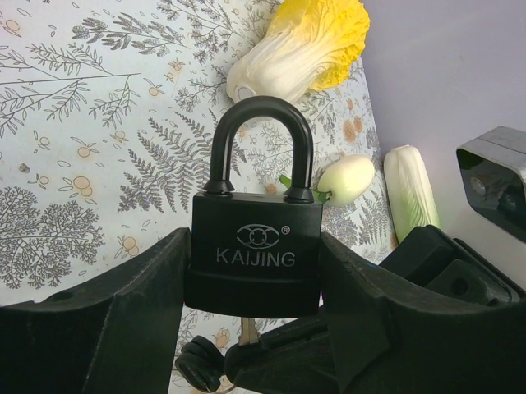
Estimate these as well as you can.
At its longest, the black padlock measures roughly 8.9 cm.
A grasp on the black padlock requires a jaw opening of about 5.0 cm.
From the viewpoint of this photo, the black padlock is 12.7 cm away.
